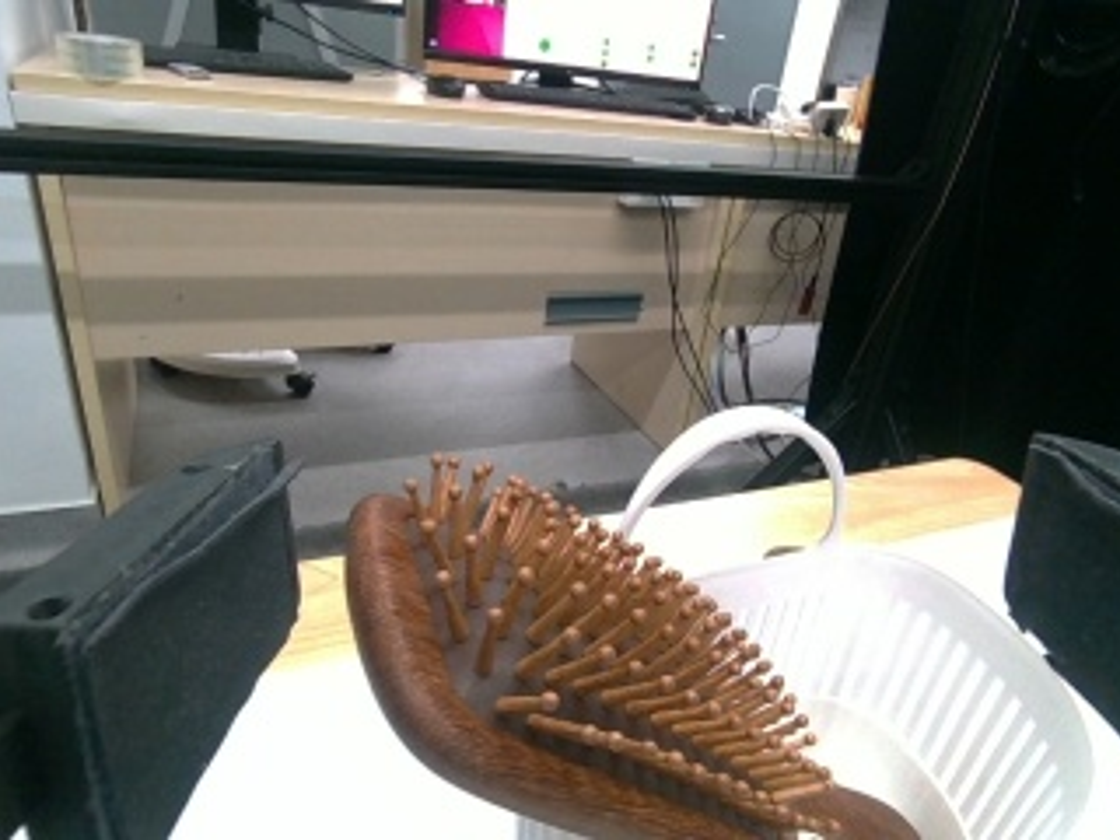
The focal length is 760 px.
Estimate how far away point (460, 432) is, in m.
1.775
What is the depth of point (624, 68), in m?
1.628
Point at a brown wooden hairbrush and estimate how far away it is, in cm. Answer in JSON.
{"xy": [579, 691], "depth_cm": 13.6}
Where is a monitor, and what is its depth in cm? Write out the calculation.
Pixel: (558, 40)
Opposite edges: (425, 43), (705, 43)
Size in pixels = 705 − 425 = 280 px
Actual size ≈ 60.3 cm
Distance = focal length × actual size ÷ size in pixels = 760 × 60.3 ÷ 280 = 163.7 cm
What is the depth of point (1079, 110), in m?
1.233
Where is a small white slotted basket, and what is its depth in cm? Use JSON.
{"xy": [936, 701], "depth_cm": 26.6}
